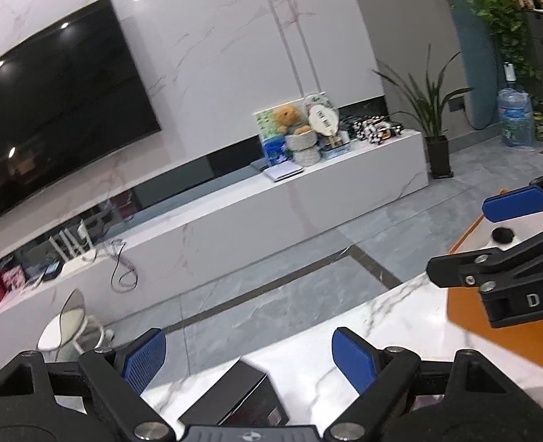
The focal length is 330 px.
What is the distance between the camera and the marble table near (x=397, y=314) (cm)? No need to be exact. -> 46 centimeters
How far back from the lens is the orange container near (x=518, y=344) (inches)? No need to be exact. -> 12 inches
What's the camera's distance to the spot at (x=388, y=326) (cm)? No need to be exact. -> 45 centimeters
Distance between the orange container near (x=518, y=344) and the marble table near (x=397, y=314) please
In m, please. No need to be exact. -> 0.19 meters
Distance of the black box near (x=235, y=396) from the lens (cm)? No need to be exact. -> 30 centimeters
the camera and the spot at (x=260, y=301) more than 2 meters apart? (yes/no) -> No
